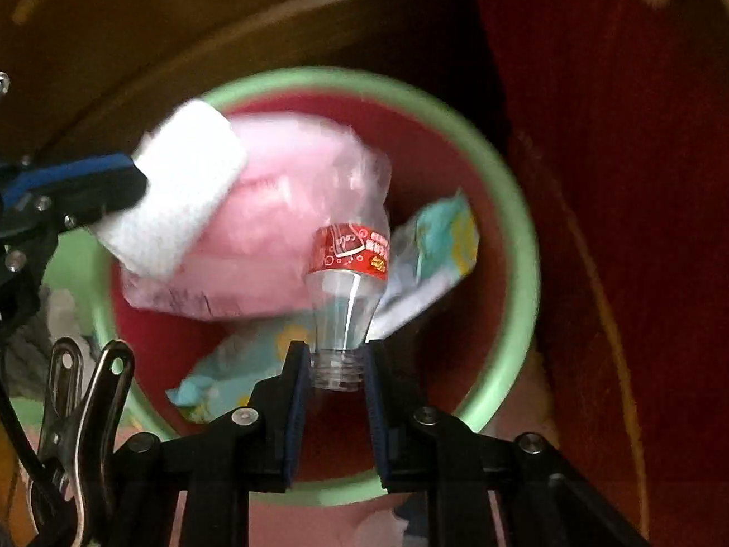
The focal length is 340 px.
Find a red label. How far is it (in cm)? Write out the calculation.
Location: (346, 246)
Edge pixels: (348, 269), (353, 223)
Apparent span = sqrt((353 - 348)^2 + (269 - 223)^2) = 46 px
True span ≈ 1.8 cm
Depth = focal length * true span / apparent span = 340 * 1.8 / 46 = 13.3 cm
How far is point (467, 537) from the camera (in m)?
0.040
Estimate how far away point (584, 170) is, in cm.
12.4
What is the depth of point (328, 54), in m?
0.197
